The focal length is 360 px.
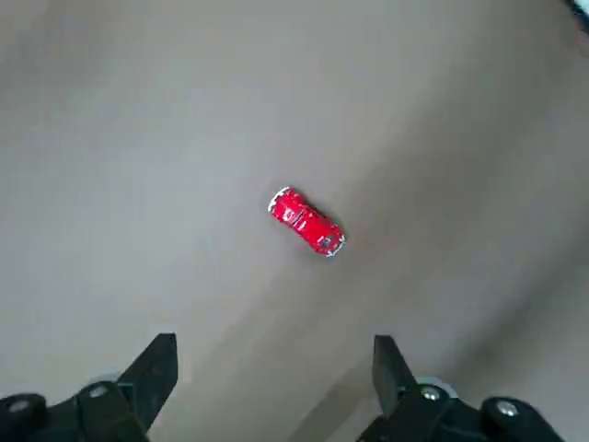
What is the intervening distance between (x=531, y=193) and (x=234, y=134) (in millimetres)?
426

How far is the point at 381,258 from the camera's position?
520mm

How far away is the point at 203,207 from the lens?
20.10 inches

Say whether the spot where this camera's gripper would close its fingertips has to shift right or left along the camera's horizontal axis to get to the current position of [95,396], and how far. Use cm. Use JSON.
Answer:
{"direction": "left", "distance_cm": 4.6}

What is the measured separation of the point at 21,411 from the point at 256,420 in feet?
1.780

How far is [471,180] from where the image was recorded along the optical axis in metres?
0.499

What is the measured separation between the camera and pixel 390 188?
0.503 meters

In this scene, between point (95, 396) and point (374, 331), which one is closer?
point (95, 396)

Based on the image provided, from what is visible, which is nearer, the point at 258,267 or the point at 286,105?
the point at 286,105

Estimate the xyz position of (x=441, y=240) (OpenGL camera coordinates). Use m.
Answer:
(0.209, -0.021, -0.514)

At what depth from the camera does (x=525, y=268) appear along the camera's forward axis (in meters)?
0.519

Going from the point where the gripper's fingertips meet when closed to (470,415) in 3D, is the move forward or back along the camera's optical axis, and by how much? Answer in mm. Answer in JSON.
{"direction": "back", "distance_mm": 60}

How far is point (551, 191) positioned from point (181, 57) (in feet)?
1.789

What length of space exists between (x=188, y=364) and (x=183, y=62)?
1.447ft

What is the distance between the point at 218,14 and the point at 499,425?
0.526m

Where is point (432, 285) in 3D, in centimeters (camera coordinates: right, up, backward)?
(20.1, -8.8, -52.5)

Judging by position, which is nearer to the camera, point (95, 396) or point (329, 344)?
point (95, 396)

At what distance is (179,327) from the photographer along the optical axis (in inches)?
21.29

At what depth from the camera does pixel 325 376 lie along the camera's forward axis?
0.552 metres

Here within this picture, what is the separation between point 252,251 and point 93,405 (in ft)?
1.408

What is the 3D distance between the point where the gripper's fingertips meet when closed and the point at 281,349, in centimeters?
41.3

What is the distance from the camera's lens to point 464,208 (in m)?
0.506

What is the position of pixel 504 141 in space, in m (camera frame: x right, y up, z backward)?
(0.288, 0.117, -0.490)

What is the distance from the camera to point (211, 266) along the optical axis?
0.525 metres

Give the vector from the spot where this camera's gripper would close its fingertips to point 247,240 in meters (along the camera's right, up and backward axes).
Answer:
(-0.063, 0.029, -0.362)
